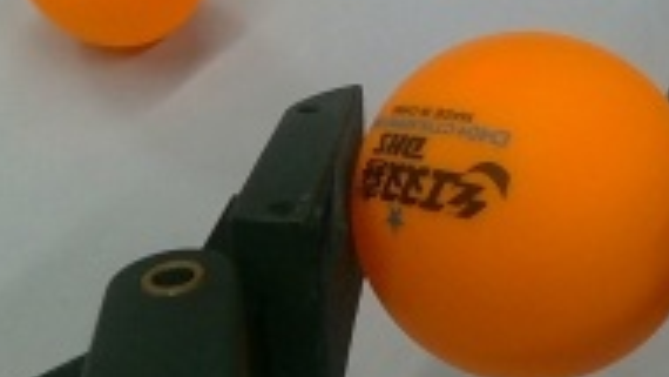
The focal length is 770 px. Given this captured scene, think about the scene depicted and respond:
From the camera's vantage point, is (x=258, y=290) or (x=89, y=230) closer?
(x=258, y=290)

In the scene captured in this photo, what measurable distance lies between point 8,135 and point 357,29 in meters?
0.083

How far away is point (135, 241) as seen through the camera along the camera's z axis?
16.2 cm

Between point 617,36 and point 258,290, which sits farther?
point 617,36

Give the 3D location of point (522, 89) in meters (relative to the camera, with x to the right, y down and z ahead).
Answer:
(0.021, -0.011, 0.082)

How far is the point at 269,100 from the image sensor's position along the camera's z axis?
0.181m

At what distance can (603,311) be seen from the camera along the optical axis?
7.9 centimetres

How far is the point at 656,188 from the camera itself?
79 millimetres

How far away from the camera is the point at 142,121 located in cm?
17.7

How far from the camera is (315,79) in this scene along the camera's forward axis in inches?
7.28

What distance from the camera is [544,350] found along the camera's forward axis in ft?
0.265

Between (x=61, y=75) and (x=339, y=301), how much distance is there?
0.121m

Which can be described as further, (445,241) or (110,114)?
(110,114)

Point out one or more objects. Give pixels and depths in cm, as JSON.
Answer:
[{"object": "orange ping-pong ball", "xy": [526, 206], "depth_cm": 7.7}]

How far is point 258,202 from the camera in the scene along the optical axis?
0.263ft

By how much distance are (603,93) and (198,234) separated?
4.00 inches

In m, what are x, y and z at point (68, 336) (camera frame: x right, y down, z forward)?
(-0.049, 0.027, 0.152)
